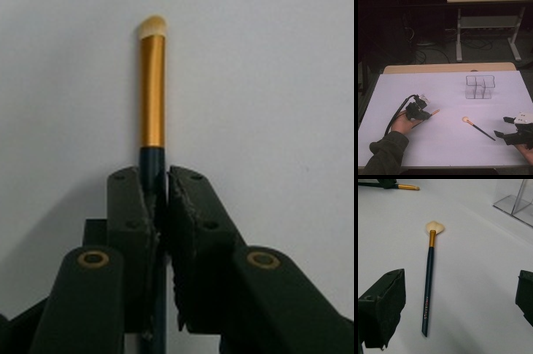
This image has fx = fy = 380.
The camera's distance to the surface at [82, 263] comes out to 7 cm.
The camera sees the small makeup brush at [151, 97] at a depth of 10 cm.
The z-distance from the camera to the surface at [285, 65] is 13 cm.
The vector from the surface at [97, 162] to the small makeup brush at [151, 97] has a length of 3 cm.
